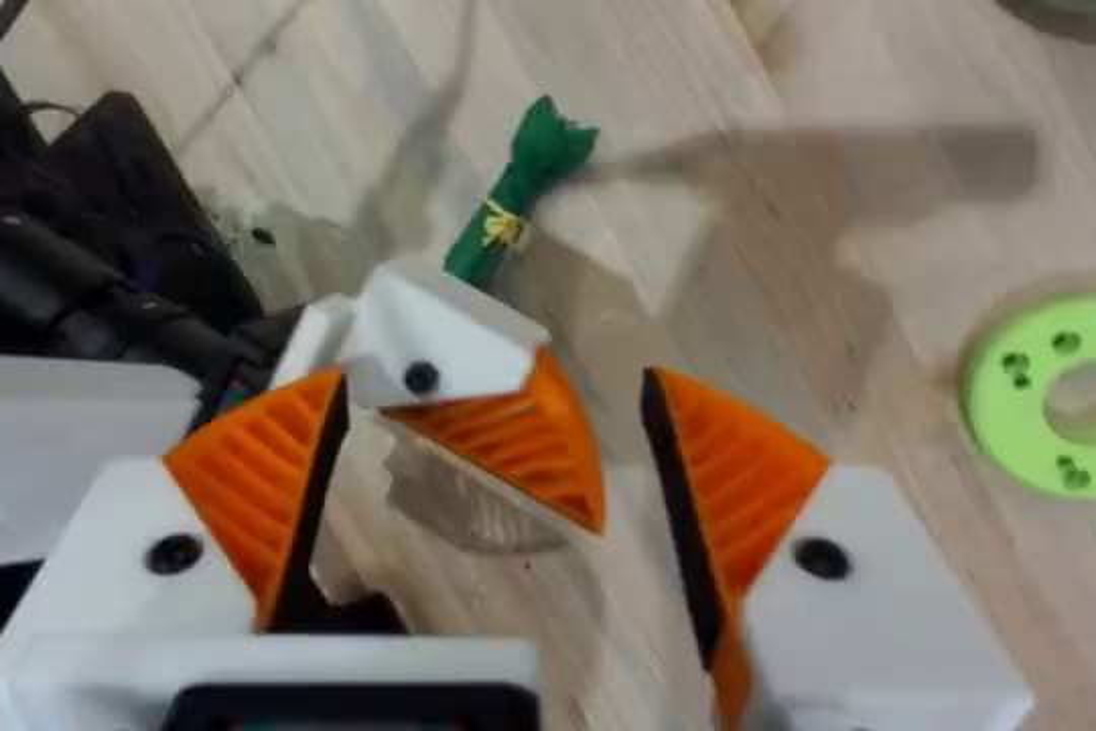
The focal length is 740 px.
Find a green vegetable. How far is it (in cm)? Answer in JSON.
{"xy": [512, 189], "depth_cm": 35.0}
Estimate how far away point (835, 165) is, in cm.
32.8
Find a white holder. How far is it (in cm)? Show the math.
Pixel: (427, 336)
Edges: (305, 313), (532, 365)
Span in the image = √((532 - 305)² + (365 - 313)²) = 233 px
Real span ≈ 6.2 cm
Distance = focal length · real span / span in the image = 740 · 6.2 / 233 = 19.7 cm
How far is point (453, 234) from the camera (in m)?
0.385
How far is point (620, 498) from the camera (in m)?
0.394
